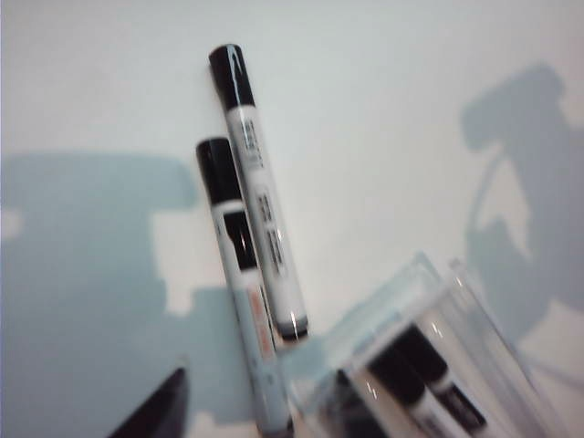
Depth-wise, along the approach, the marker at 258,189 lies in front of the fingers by 11 cm.
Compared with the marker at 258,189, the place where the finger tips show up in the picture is lower.
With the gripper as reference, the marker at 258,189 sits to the left.
